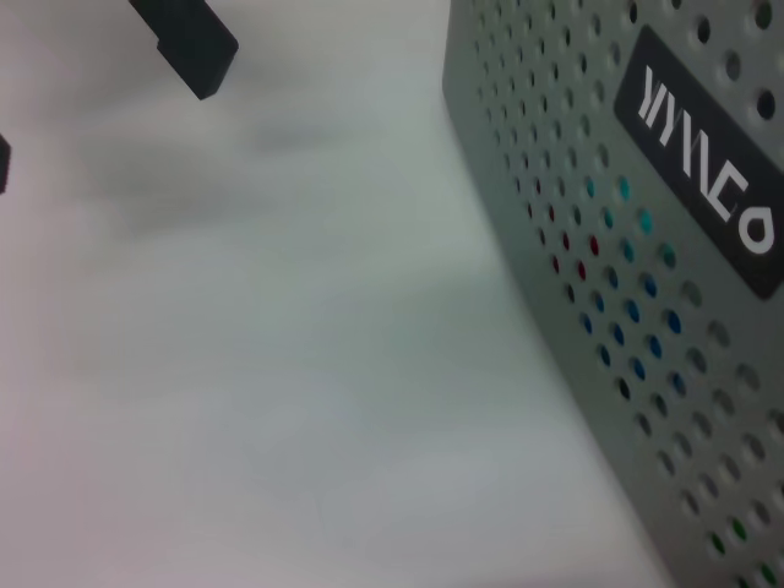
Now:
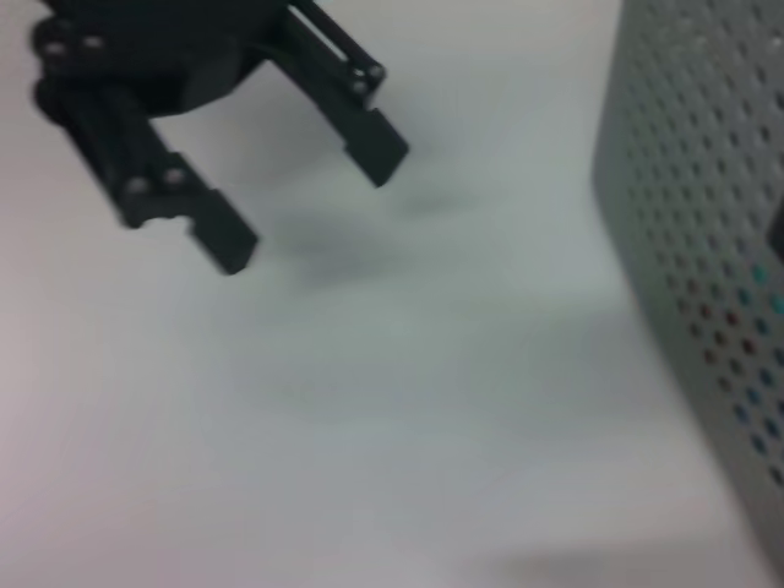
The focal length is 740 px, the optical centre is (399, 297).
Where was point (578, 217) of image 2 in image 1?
[428, 128]
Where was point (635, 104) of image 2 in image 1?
out of view
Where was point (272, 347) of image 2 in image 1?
[62, 271]
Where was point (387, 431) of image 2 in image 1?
[202, 364]
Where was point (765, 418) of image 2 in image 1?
[614, 321]
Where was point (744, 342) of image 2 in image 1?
[592, 237]
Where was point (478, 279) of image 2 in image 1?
[315, 194]
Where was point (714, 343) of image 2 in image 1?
[563, 245]
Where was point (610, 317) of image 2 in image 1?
[460, 233]
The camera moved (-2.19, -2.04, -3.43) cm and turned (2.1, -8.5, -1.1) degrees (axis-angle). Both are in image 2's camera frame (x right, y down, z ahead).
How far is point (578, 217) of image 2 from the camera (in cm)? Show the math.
Same point in image 1: (428, 128)
Lens distortion: small
Without the rotation = (428, 128) rotated by (-2.1, 8.5, 1.1) degrees = (542, 155)
Shift in y = 155 - 217 = -62 px
Pixels from centre = 155 - 297 = -142 px
Depth = (focal length × move down - pixels from centre × move ahead) / shift = (740 × (-2.04) - (-142) × (-3.43)) / (-62) = (-1509.6 - 487.06) / (-62) = -1996.66 / (-62) = 32.2 cm
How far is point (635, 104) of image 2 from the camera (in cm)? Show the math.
Same point in image 1: out of view, so can't triangulate
Depth by eye ≈ 26.7 cm
